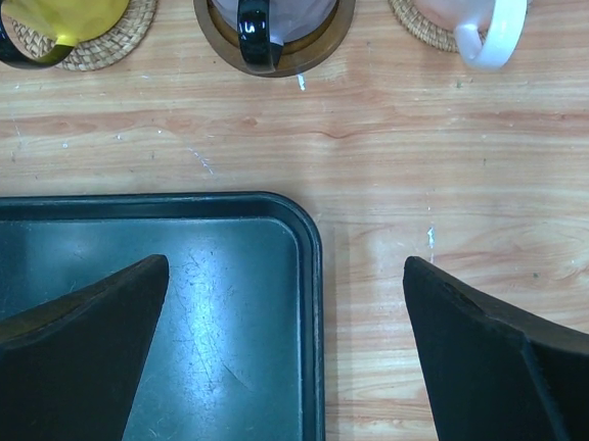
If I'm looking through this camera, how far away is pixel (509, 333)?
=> Approx. 3.1 in.
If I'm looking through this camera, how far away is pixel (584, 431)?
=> Approx. 2.4 in.
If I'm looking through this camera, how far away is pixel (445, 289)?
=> Approx. 4.3 in.
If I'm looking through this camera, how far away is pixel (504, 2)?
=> Approx. 7.0 in.
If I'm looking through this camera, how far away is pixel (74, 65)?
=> Approx. 10.9 in.
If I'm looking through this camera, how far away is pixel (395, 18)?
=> Approx. 10.5 in.
